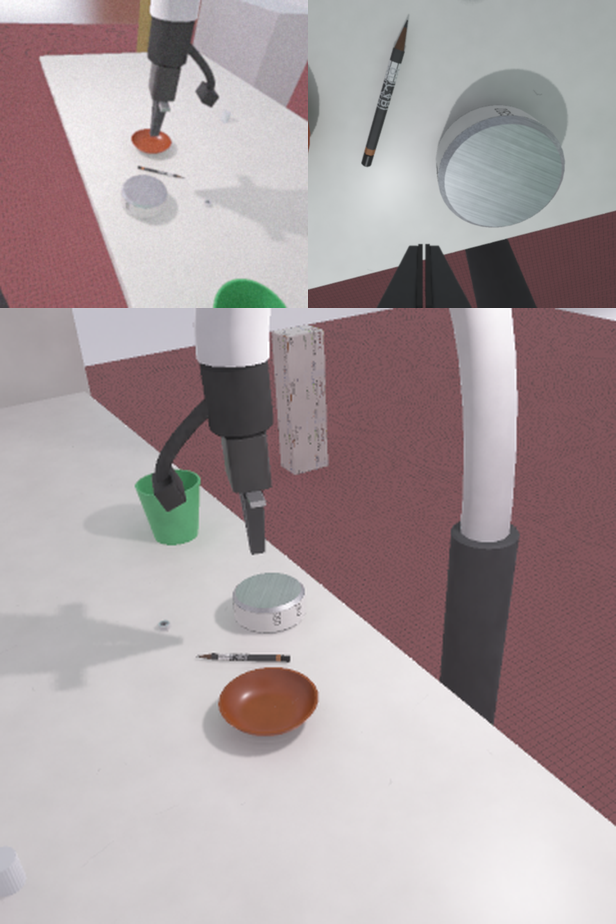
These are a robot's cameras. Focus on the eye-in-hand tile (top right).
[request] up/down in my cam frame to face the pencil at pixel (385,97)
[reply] up
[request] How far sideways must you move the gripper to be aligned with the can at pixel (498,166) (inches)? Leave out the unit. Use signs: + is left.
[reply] -1.9
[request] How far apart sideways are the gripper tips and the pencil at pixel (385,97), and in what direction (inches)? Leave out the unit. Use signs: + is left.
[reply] 1.0
